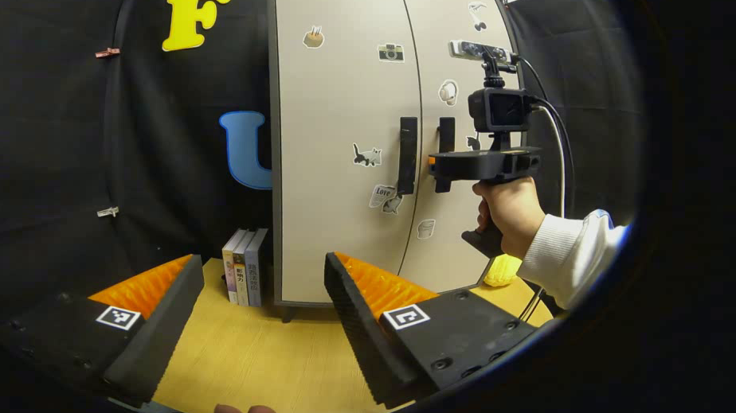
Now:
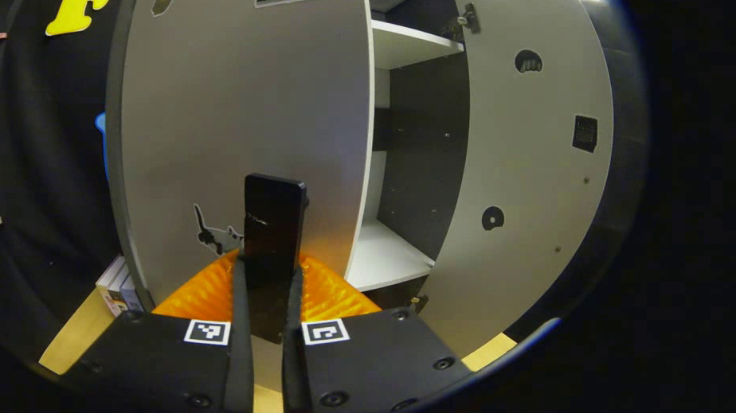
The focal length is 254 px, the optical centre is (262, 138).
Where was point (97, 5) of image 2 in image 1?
[206, 24]
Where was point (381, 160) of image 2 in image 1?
hidden
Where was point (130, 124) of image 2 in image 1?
[291, 112]
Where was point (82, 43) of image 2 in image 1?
[196, 56]
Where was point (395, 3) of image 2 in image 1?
hidden
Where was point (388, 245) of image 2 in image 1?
hidden
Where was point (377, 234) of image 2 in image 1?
hidden
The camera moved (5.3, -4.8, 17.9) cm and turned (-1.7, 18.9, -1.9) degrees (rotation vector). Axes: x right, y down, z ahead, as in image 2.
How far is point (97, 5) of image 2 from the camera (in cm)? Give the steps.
Match in image 1: (206, 24)
Lens distortion: too large to triangulate
Depth ≈ 59.1 cm
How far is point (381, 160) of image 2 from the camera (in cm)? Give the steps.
Match in image 1: hidden, so can't triangulate
Depth ≈ 61.1 cm
